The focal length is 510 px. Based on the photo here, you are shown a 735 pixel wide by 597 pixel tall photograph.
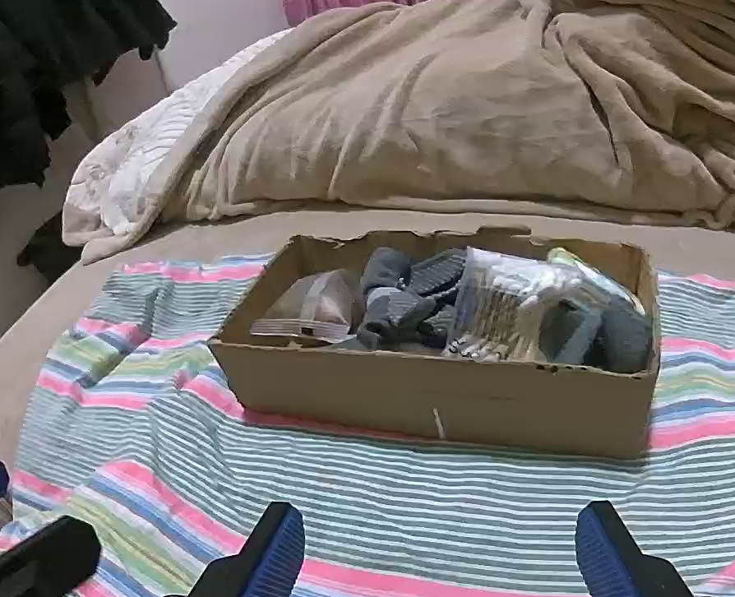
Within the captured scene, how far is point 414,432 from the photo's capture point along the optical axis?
0.925 feet

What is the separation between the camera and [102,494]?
262mm

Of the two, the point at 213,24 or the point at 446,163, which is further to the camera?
the point at 213,24

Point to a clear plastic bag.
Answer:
(316, 310)

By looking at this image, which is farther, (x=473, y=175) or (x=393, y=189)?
(x=393, y=189)

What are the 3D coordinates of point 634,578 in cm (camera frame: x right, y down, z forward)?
(4.8, 5.1, 7.3)

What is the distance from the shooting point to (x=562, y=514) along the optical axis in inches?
8.73

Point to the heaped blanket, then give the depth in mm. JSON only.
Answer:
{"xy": [570, 108], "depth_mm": 475}

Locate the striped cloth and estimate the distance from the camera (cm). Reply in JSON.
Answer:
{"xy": [529, 494], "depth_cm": 23.5}

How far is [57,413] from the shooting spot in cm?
39.0

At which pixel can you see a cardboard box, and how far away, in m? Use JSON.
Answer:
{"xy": [447, 404], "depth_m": 0.255}

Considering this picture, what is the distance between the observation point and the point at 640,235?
1.506 ft

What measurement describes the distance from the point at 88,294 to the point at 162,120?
324 millimetres

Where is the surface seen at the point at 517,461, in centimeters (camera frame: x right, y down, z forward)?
(7.9, 8.6, 25.1)

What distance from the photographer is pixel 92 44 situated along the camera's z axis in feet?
4.540

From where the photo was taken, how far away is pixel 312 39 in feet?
2.414

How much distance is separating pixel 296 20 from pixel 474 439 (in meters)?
3.170

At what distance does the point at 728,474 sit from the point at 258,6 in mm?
3146

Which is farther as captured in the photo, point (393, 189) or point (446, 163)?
point (393, 189)

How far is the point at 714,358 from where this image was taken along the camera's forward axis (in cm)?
27.6

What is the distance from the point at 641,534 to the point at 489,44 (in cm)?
56.8
